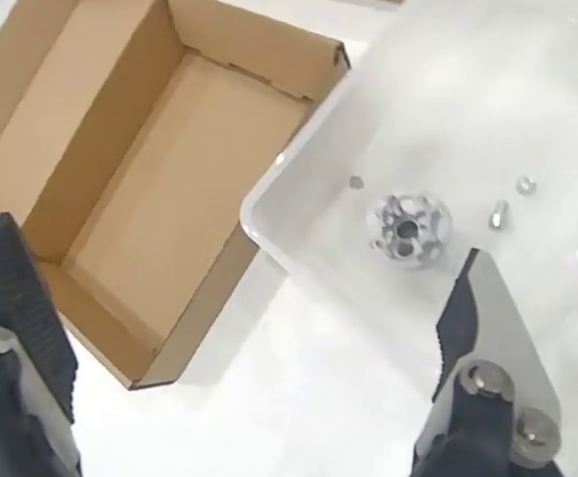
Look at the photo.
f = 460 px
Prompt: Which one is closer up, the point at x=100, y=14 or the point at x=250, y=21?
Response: the point at x=250, y=21

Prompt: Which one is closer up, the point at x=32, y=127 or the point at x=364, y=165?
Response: the point at x=364, y=165

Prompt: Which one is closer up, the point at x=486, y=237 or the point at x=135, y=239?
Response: the point at x=486, y=237

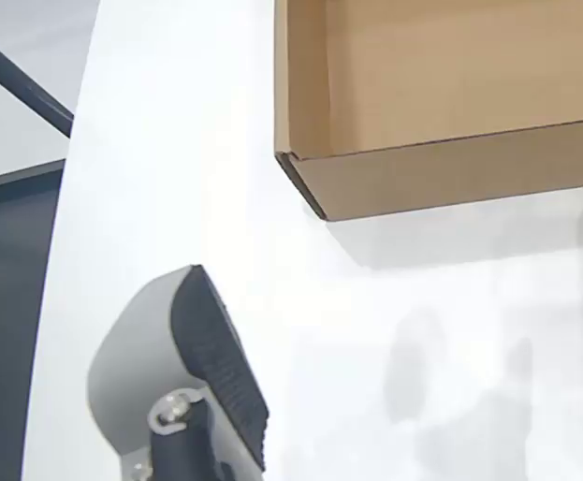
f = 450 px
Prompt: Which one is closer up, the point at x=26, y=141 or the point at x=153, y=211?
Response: the point at x=153, y=211

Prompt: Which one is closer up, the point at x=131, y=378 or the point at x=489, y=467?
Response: the point at x=131, y=378

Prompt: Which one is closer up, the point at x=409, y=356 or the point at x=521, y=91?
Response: the point at x=409, y=356

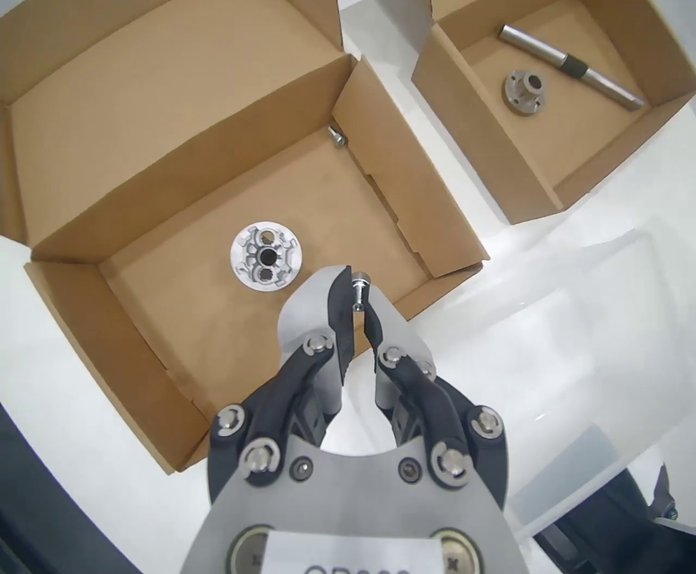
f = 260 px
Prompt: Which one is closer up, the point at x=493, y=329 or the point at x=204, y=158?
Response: the point at x=204, y=158

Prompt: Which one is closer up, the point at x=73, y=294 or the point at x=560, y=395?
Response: the point at x=73, y=294

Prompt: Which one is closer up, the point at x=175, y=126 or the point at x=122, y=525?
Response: the point at x=175, y=126

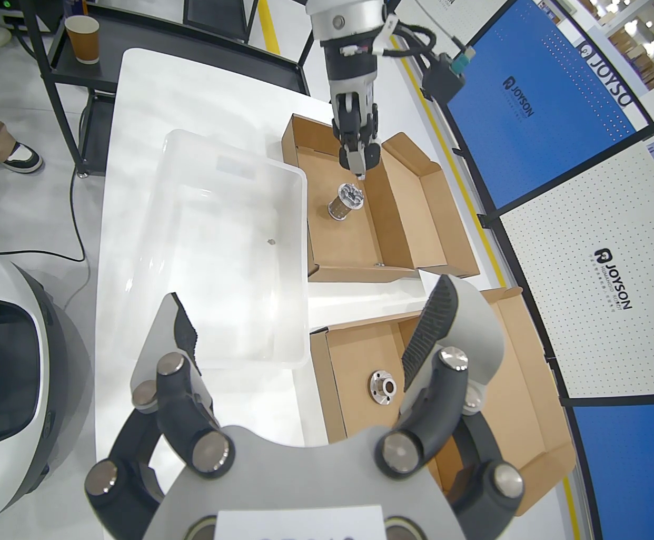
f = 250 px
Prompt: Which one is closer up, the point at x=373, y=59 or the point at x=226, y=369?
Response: the point at x=373, y=59

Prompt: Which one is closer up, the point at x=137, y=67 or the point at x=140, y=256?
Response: the point at x=140, y=256

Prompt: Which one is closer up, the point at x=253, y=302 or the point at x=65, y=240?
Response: the point at x=253, y=302

